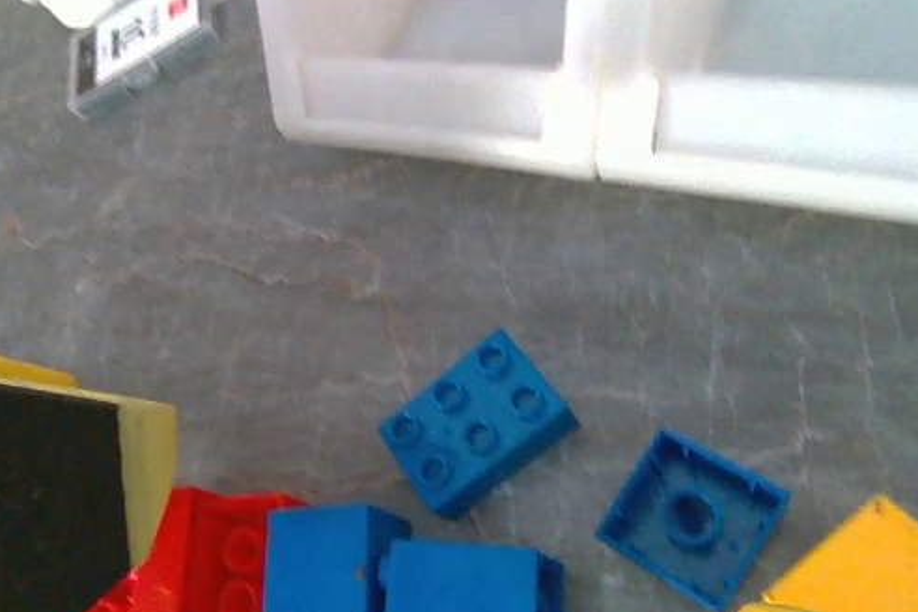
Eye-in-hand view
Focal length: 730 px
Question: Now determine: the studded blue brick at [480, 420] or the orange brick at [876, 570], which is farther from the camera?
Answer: The studded blue brick.

